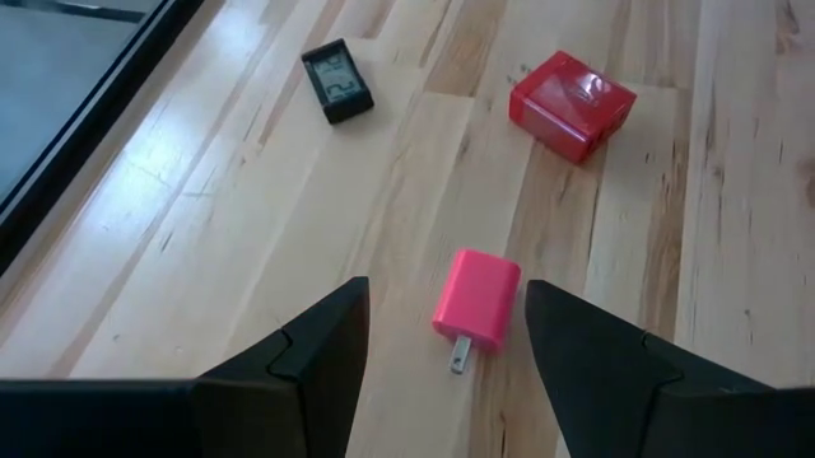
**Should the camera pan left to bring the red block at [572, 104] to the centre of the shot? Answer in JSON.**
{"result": "no"}

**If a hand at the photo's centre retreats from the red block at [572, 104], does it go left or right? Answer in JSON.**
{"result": "left"}

